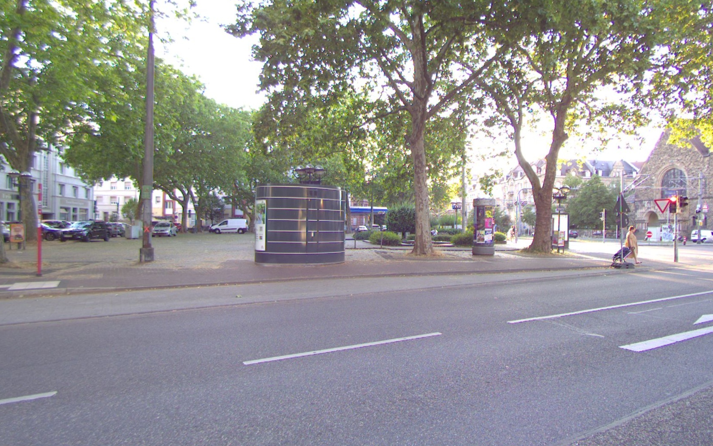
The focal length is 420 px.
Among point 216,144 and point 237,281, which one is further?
point 216,144

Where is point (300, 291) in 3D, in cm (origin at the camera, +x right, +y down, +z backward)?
(-133, 156, -998)

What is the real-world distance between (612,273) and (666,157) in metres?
76.1

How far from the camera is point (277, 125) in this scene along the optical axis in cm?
2142

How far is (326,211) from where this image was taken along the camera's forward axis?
15.1m

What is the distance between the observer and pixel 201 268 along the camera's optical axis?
12.9 metres

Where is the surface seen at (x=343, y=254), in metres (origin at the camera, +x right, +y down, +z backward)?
(-0.54, 1.31, -18.05)

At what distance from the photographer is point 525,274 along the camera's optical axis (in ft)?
45.0

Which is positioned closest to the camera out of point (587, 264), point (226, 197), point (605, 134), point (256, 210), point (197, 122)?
point (256, 210)

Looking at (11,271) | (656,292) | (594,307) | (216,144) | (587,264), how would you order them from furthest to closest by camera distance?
(216,144) → (587,264) → (11,271) → (656,292) → (594,307)

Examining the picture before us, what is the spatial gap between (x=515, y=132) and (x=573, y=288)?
1729 cm

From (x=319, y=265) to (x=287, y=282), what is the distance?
3018 millimetres

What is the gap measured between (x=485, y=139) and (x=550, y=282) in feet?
67.2

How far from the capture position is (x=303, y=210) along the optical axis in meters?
14.6

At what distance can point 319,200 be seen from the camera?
14.9 metres

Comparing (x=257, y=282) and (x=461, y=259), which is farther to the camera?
(x=461, y=259)

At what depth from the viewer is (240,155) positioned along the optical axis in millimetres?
42776

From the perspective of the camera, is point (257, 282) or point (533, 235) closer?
point (257, 282)

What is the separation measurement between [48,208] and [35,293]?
60642 mm

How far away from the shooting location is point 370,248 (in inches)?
835

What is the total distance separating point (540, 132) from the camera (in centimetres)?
3217

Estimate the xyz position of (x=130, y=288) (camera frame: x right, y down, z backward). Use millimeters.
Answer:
(-5521, 1533, -10342)

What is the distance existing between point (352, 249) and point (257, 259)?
7.28 meters
